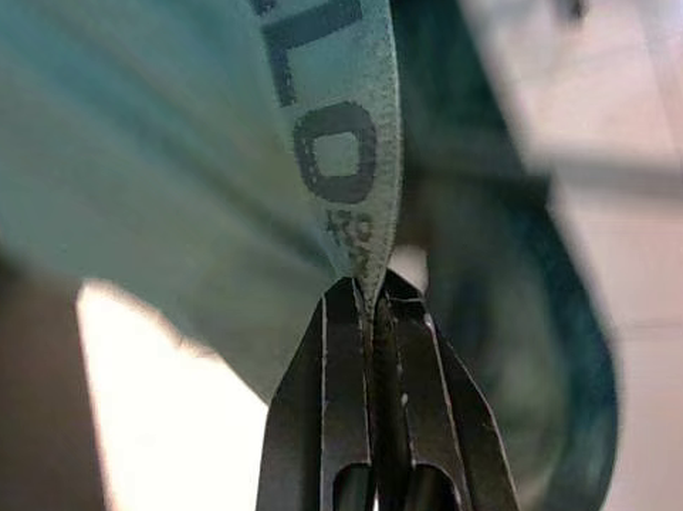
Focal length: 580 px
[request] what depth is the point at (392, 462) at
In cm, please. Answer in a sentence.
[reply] Along the camera's viewing axis, the point at (392, 462) is 7.3 centimeters out.
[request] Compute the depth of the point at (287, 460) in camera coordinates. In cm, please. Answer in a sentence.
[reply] The distance between the lens and the point at (287, 460) is 7.0 centimeters.
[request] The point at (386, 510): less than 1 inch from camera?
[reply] no
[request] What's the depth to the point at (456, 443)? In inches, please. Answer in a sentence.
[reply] The point at (456, 443) sits 2.8 inches from the camera.
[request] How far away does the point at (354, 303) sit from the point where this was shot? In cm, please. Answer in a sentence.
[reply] The distance from the camera to the point at (354, 303) is 9.0 centimeters.
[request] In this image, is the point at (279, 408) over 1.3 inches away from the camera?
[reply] yes
